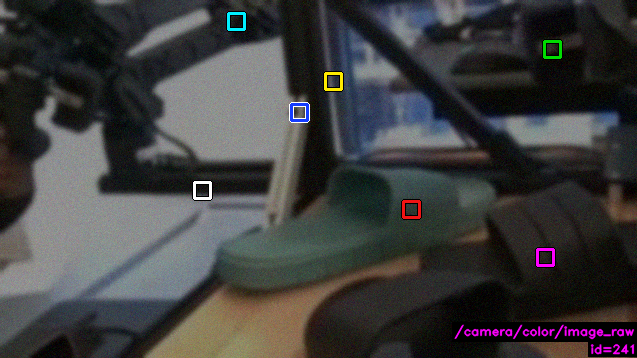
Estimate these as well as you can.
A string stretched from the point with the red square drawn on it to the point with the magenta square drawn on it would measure 12 centimeters.
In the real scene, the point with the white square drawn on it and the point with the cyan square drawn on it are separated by 20 centimeters, point to point.
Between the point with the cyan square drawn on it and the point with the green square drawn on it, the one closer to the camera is the point with the green square drawn on it.
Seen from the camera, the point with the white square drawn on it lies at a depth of 89 centimeters.
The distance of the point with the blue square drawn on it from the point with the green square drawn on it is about 29 centimeters.
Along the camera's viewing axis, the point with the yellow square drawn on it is 79 centimeters out.
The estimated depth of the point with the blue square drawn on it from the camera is 77 centimeters.
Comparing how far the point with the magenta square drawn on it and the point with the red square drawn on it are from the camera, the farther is the point with the red square drawn on it.
